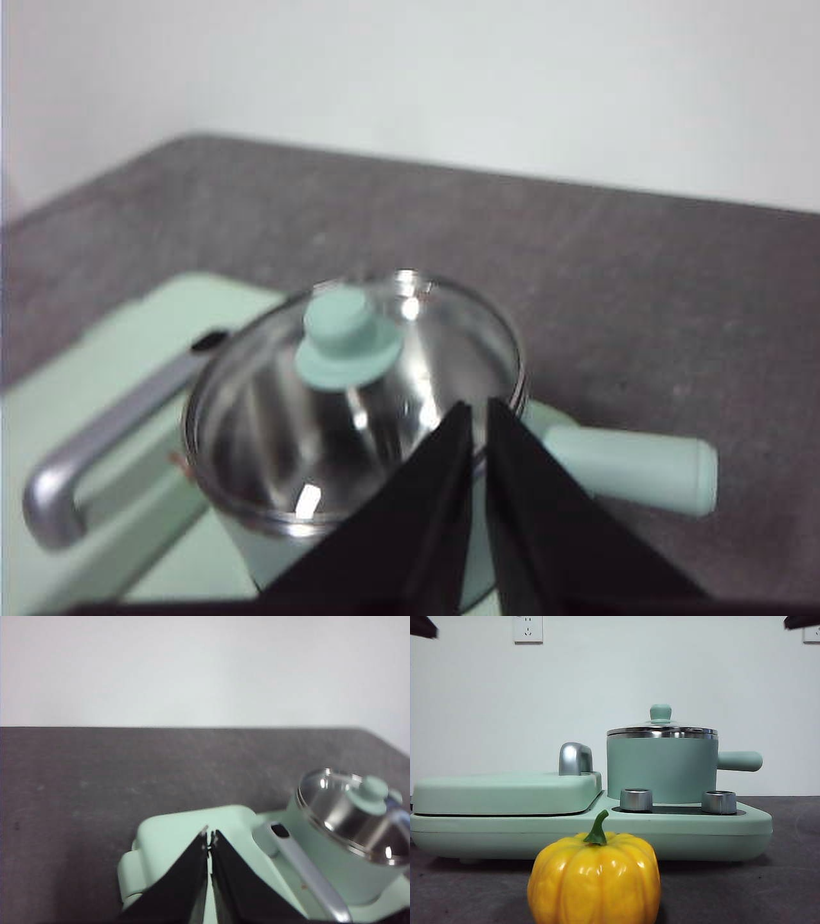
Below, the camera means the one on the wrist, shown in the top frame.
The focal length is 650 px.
The straight-line distance between the gripper tips and the knob @ (346, 334) is 16.8 cm.
